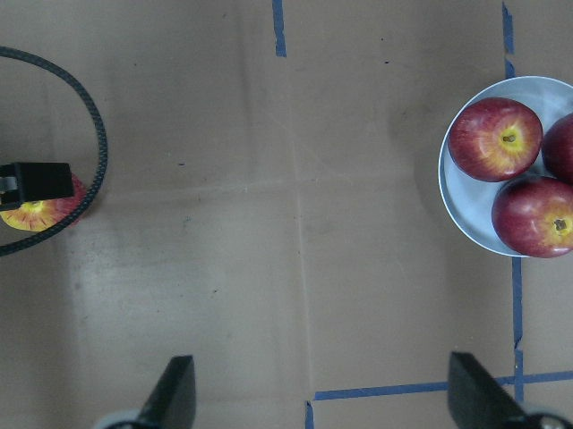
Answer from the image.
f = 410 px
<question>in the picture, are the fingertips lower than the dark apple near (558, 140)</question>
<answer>Yep.</answer>
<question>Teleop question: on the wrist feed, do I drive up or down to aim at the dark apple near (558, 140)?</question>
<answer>up</answer>
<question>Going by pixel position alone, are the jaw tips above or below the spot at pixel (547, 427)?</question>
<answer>Above.</answer>
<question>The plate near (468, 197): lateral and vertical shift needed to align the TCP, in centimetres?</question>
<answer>right by 17, up by 5</answer>
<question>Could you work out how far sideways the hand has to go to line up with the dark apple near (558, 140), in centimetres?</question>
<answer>right by 24</answer>
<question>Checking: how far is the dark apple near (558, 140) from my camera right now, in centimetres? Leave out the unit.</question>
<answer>39</answer>
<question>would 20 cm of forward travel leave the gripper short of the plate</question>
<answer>Yep.</answer>
